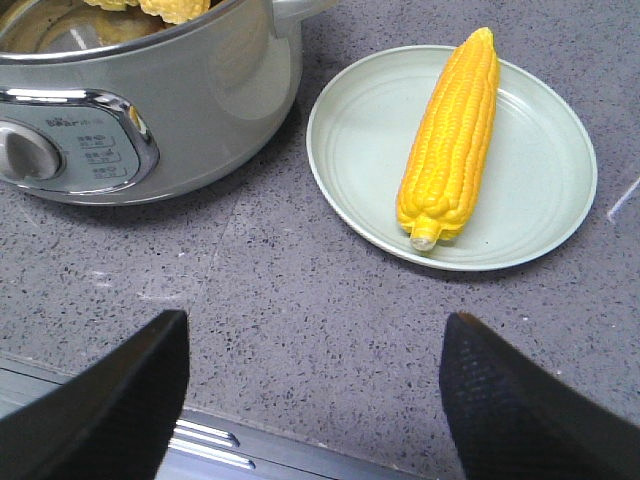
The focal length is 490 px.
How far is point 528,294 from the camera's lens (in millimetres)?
319

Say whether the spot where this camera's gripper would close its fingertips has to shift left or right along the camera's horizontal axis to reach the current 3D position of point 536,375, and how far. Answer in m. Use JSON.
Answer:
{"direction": "right", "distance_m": 0.038}

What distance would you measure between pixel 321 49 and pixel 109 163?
0.236 meters

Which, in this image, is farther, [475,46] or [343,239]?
[475,46]

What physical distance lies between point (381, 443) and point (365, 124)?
0.223m

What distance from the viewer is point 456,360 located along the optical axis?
0.364 ft

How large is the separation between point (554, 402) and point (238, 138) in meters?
0.260

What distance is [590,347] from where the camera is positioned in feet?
0.993

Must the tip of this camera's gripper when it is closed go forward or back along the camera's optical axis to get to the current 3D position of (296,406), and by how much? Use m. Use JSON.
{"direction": "forward", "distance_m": 0.158}

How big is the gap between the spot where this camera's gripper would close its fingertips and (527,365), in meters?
0.047

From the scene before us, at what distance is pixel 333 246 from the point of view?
332mm

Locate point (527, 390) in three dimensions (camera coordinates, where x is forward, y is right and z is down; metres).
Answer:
(0.084, 0.035, 0.028)

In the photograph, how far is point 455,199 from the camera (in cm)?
29.6

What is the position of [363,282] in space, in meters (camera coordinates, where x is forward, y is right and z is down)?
(0.319, 0.027, 0.037)

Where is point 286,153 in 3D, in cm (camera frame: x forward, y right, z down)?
(37.2, -2.6, -5.4)

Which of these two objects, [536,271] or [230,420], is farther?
[536,271]

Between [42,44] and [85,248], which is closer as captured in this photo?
[85,248]

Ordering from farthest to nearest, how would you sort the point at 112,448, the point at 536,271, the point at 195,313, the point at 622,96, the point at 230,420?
1. the point at 622,96
2. the point at 536,271
3. the point at 195,313
4. the point at 230,420
5. the point at 112,448

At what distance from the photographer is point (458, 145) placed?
311mm

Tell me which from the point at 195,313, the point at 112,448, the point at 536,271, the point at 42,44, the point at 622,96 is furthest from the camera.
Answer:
the point at 622,96

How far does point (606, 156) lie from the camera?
38.2 cm

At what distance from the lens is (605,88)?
1.389ft

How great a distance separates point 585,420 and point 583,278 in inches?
11.18

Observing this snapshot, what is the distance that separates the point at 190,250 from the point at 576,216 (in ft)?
0.822

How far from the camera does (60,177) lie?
0.273 metres

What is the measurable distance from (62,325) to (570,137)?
36.1 cm

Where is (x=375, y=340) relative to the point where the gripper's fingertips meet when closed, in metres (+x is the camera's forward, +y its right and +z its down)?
(0.180, 0.033, 0.040)
